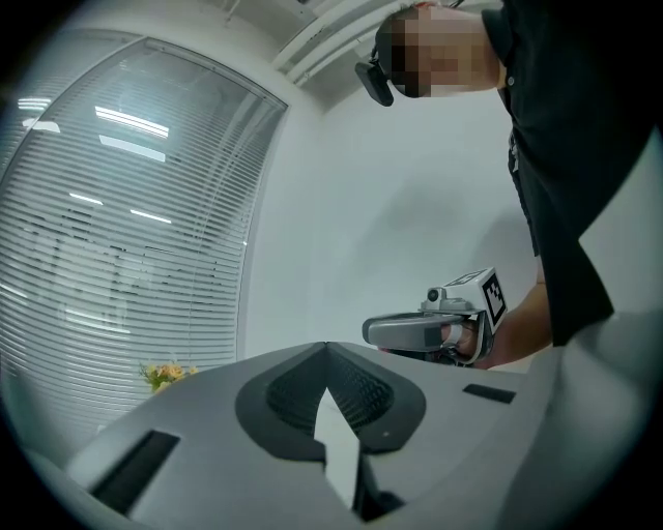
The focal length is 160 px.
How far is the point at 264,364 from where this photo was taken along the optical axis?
0.221 feet

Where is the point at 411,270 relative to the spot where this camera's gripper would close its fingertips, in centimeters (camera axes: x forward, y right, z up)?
(34.3, 24.5, 3.6)

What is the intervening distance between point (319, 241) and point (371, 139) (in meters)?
0.597

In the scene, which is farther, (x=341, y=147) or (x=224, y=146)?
(x=341, y=147)

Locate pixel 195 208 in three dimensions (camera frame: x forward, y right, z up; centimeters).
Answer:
(41.7, -46.2, 19.4)

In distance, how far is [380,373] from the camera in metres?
0.063

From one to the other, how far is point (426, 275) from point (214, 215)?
0.732 m

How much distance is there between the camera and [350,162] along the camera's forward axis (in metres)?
0.702

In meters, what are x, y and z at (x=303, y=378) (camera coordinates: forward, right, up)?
(0.076, -0.015, -0.064)

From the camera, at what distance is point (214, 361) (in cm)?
39.5

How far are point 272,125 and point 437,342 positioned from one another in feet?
3.738

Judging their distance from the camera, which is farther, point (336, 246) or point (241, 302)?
point (336, 246)

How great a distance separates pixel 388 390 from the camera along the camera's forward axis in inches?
2.06

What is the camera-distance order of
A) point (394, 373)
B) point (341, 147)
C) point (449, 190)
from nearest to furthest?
point (394, 373), point (449, 190), point (341, 147)

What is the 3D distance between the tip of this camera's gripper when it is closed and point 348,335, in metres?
0.473

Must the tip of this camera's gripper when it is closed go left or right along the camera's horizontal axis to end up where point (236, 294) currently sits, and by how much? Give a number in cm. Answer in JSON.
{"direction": "left", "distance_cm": 33.8}

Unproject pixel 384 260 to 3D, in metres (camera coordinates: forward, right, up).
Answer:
(0.513, 0.185, 0.017)

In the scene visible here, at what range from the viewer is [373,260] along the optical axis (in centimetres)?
53.7

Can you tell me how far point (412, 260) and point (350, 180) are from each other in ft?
1.542

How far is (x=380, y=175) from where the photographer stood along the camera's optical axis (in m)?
0.581

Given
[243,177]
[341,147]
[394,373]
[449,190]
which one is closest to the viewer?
[394,373]

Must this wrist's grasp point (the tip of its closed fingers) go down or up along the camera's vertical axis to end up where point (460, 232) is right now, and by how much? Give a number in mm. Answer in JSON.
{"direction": "up", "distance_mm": 150}

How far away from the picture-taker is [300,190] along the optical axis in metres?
0.758

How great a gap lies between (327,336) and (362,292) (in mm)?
226

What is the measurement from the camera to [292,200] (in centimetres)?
71.0

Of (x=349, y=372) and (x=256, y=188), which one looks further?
(x=256, y=188)

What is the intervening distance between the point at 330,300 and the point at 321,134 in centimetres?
116.2
